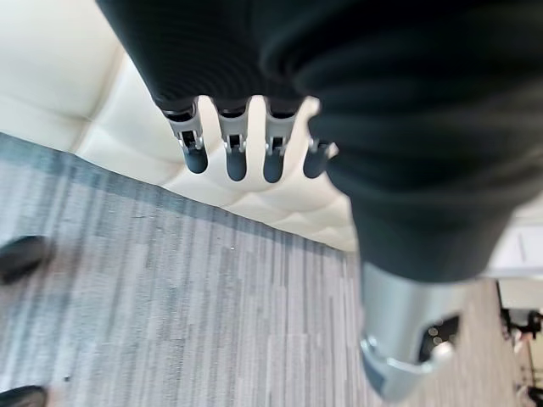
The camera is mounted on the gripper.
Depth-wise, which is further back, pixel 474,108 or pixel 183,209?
Pixel 183,209.
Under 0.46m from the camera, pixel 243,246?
No.
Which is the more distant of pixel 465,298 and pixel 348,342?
Pixel 348,342.
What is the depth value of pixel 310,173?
0.160m.
